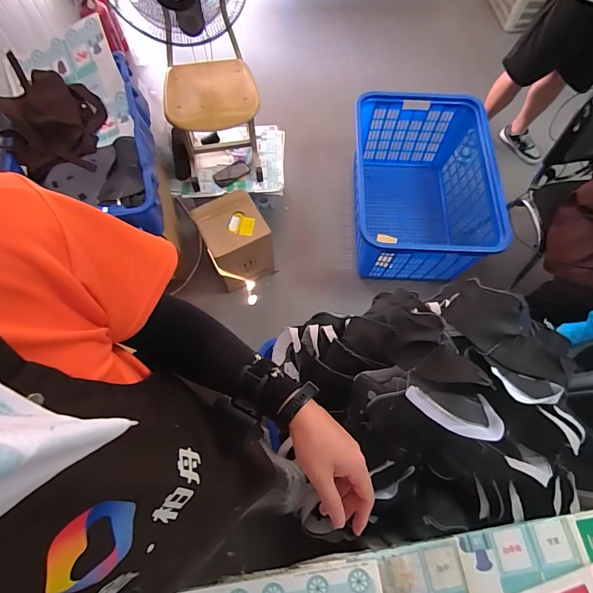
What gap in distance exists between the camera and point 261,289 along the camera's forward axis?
1722mm

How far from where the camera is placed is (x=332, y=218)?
73.93 inches

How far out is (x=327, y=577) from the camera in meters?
0.69

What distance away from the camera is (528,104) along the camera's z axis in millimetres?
1844

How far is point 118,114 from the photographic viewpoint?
47.45 inches

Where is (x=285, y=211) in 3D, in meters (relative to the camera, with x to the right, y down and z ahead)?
(-0.057, -0.442, 1.888)

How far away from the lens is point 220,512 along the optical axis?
43.3 centimetres

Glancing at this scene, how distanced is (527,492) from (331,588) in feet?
1.52

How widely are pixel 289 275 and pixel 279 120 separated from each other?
1.02 metres

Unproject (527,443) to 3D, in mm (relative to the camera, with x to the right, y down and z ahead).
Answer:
(488, 311, 771)

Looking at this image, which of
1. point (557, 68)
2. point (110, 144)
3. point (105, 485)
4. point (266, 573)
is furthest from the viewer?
point (557, 68)

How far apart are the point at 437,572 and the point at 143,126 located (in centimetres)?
147.2

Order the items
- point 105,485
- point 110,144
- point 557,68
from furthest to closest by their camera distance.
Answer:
point 557,68 > point 110,144 > point 105,485

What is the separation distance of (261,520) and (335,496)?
0.78m

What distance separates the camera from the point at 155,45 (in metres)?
2.06

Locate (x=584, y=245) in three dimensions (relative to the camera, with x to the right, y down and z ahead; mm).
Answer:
(974, -172, 1231)

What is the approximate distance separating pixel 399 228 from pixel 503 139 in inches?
34.29

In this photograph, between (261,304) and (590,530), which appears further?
(261,304)

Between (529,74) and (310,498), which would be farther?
(529,74)

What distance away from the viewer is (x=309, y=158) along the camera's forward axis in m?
2.04

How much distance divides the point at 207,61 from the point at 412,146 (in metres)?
1.05

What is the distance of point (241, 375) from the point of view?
448 mm

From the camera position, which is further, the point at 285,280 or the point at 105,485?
the point at 285,280
